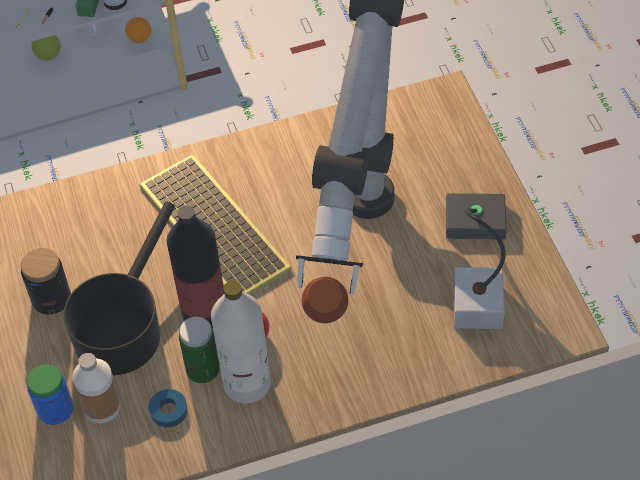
Distance of the bottle at x=96, y=389 from the lens?
approx. 8.3 ft
Distance of the keyboard at x=227, y=220 from the lens?
approx. 9.4 ft
Distance of point x=467, y=240 from the lens?
approx. 9.3 ft
Distance of point x=588, y=201 from the lens?
approx. 12.4 ft
Distance of point x=109, y=316 from the lens?
approx. 9.0 ft
